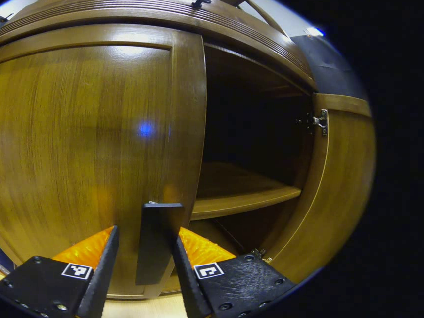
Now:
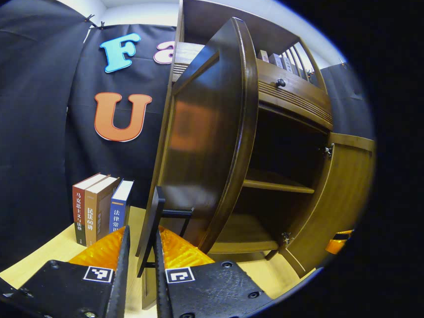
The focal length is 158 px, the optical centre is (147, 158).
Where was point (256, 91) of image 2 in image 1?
moved
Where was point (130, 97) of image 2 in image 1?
hidden
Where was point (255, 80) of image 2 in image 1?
moved
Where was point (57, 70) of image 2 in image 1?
out of view
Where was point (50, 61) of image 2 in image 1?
out of view
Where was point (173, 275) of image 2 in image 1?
on the gripper
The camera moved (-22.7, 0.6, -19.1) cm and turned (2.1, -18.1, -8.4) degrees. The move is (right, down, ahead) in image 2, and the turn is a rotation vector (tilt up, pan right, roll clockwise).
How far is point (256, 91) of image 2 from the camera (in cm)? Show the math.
Match in image 1: it moved, so can't triangulate
Depth ≈ 9.1 cm
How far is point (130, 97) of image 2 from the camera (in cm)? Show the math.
Match in image 1: hidden, so can't triangulate
Depth ≈ 81.6 cm
